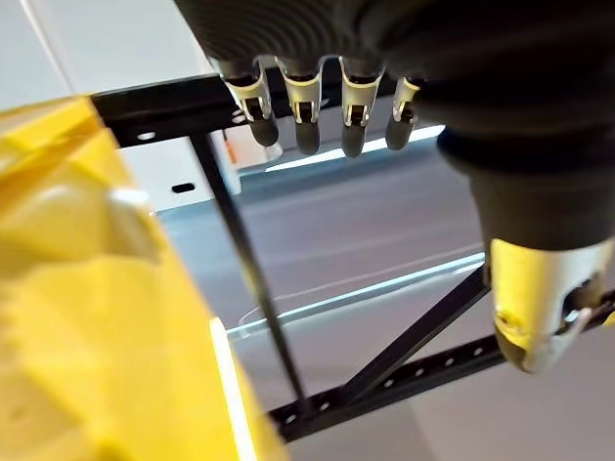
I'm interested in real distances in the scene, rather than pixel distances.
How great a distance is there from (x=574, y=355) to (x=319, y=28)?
3.433 feet

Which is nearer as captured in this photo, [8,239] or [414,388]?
[8,239]

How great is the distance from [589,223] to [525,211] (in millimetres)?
19

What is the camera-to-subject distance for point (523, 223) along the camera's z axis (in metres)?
0.104

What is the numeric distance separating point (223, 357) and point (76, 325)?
11.3cm

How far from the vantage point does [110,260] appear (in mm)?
133

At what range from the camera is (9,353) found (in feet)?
0.271

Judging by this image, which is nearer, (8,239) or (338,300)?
(8,239)

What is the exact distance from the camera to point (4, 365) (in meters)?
0.080

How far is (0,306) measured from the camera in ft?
0.281

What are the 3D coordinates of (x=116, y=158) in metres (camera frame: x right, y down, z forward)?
(-0.102, -0.038, 0.167)

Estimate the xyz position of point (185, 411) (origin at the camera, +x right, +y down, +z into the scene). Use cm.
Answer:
(-5.8, 8.7, 14.1)

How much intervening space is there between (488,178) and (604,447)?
2.914 feet

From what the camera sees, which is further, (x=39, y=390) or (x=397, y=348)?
(x=397, y=348)

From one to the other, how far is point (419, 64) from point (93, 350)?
5.29 inches

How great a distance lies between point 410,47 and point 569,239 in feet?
0.294

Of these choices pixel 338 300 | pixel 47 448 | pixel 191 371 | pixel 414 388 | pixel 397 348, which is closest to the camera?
pixel 47 448

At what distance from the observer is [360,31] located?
68 millimetres

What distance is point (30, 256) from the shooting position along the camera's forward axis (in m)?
0.099

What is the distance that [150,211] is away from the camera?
18.1cm

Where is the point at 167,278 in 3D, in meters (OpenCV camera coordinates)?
(-0.078, 0.027, 0.170)

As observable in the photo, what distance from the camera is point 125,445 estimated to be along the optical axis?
0.339ft

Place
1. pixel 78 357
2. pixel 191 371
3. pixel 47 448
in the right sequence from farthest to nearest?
pixel 191 371, pixel 78 357, pixel 47 448
